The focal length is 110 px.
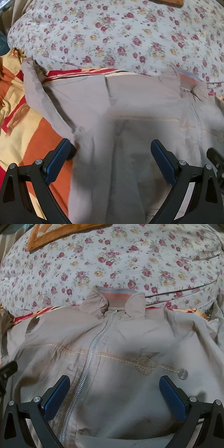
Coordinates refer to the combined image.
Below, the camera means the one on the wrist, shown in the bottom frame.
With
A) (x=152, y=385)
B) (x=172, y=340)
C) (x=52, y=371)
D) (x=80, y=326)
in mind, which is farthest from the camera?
(x=80, y=326)

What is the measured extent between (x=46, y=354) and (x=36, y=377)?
41mm

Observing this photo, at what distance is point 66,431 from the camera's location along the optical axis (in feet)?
0.246

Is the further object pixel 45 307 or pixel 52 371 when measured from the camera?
pixel 45 307

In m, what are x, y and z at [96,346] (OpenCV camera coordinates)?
(-0.024, 0.018, 0.173)

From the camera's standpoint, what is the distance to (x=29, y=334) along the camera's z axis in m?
0.214

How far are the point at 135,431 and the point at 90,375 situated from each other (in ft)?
0.309

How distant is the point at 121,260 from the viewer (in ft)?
0.864

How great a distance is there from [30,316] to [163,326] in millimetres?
452

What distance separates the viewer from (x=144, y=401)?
94 millimetres

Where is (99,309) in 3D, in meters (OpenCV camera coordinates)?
(-0.031, -0.068, 0.263)

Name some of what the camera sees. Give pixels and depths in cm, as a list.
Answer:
- small metal snap button (183, 373): 10.1 cm
- silver zipper (91, 355): 16.2 cm
- striped collar (117, 296): 27.8 cm
- floral duvet (129, 258): 26.0 cm

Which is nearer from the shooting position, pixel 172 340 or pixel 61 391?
pixel 61 391

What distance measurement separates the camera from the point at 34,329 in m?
0.236

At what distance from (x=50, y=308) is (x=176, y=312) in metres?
0.376

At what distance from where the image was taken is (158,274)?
0.258m

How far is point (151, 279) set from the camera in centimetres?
26.4

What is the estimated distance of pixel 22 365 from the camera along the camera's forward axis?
0.136 meters
